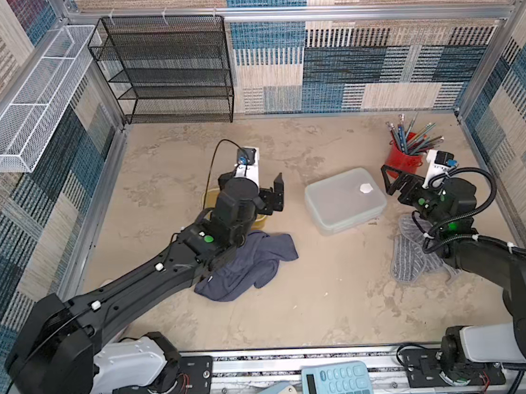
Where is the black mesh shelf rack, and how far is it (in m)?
(154, 68), 1.113 m
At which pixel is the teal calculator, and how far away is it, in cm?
(329, 389), 71.5 cm
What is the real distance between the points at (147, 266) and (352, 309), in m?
0.522
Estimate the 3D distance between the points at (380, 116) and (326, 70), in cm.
26.4
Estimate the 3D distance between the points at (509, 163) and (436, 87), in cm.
32.6
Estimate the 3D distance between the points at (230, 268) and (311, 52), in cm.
66.3
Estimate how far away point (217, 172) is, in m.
1.088
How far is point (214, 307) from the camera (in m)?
0.841
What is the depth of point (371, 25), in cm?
102.1
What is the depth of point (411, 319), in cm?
82.3
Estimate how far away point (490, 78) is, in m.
1.114
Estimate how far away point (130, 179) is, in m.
1.079
